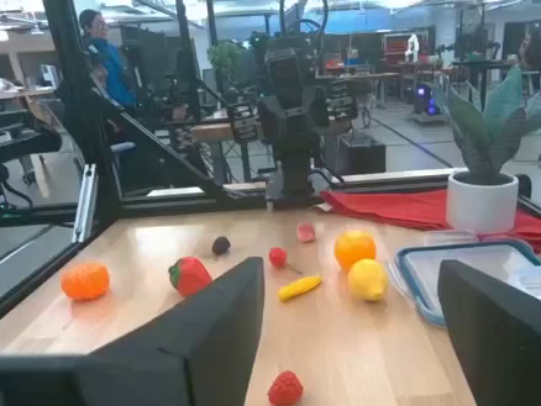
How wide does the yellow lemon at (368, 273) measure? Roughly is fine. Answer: 4 centimetres
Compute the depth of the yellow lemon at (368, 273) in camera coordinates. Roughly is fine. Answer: 43 centimetres
